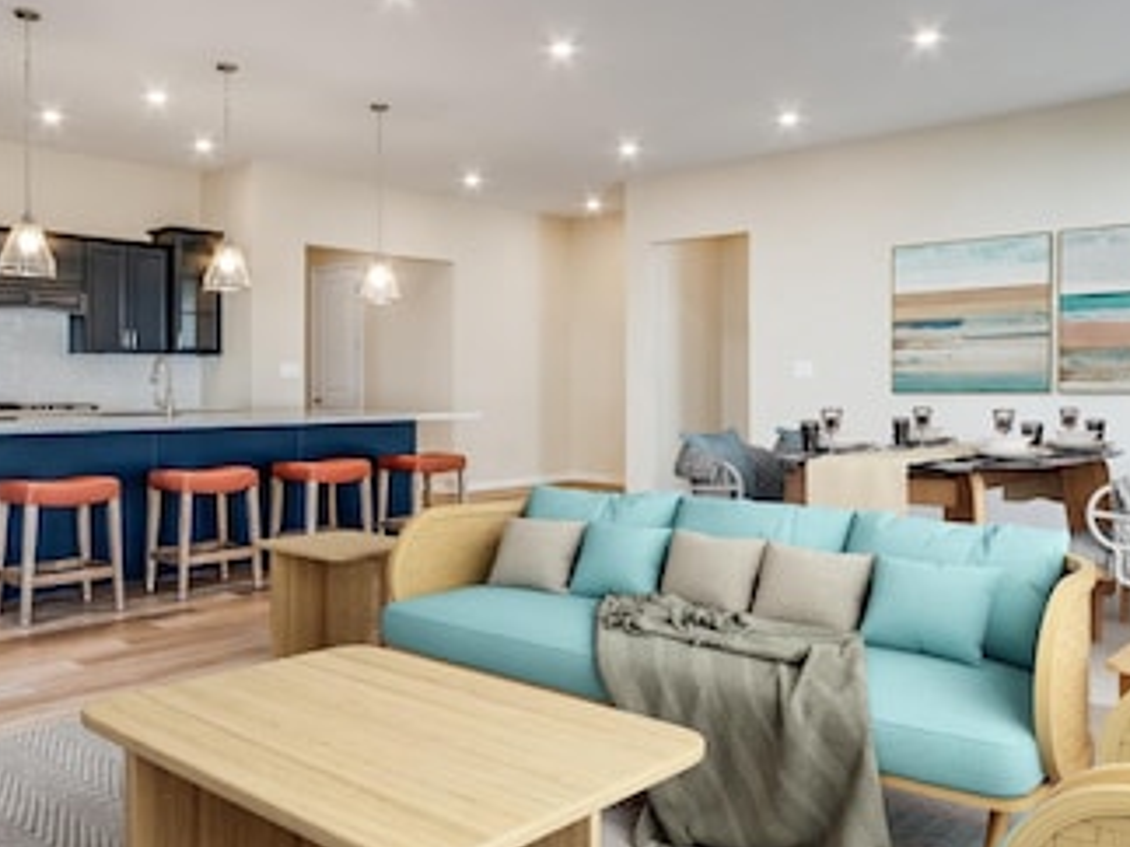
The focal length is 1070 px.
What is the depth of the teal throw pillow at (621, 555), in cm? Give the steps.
Opposite edges: (576, 557), (665, 557)
True size ≈ 28.6 cm
Size in the image = 665 − 576 = 89 px
Distance from the camera = focal length × true size / size in the image = 1070 × 28.6 / 89 = 343.8 cm
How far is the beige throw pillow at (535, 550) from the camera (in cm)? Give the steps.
Opposite edges: (494, 554), (578, 554)
True size ≈ 28.2 cm
Size in the image = 578 − 494 = 84 px
Distance from the camera = focal length × true size / size in the image = 1070 × 28.2 / 84 = 359.2 cm
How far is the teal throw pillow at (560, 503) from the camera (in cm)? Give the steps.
Opposite edges: (525, 500), (606, 506)
True size ≈ 28.8 cm
Size in the image = √((606 − 525)² + (506 − 500)²) = 81 px
Distance from the camera = focal length × true size / size in the image = 1070 × 28.8 / 81 = 380.4 cm
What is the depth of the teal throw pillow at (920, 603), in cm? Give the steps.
Opposite edges: (866, 600), (989, 621)
True size ≈ 32.6 cm
Size in the image = √((989 − 866)² + (621 − 600)²) = 125 px
Distance from the camera = focal length × true size / size in the image = 1070 × 32.6 / 125 = 279.1 cm
